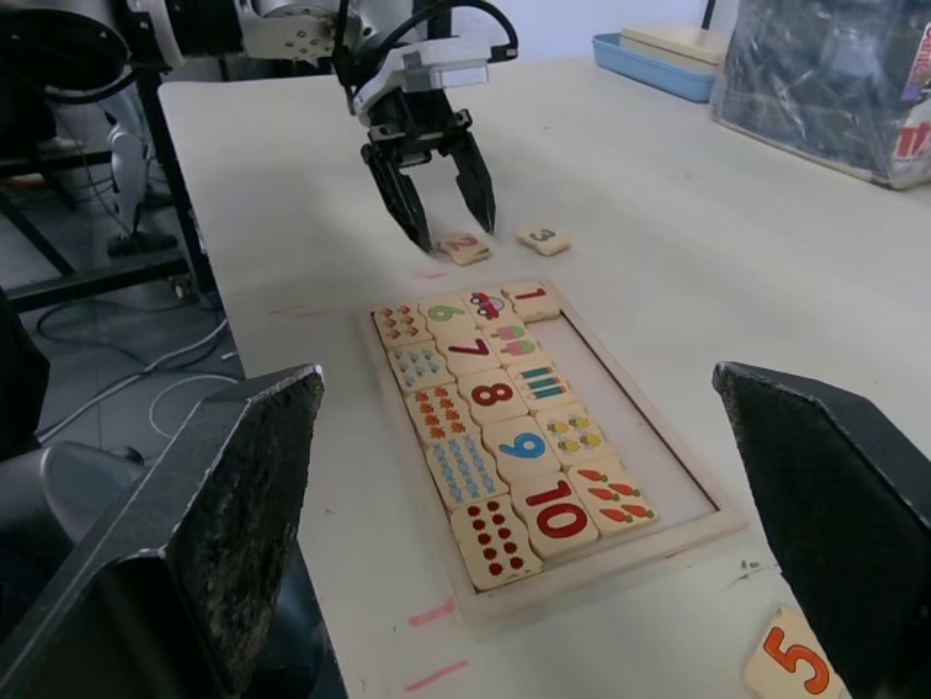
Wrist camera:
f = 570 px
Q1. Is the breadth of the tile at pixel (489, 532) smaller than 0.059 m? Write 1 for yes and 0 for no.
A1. 1

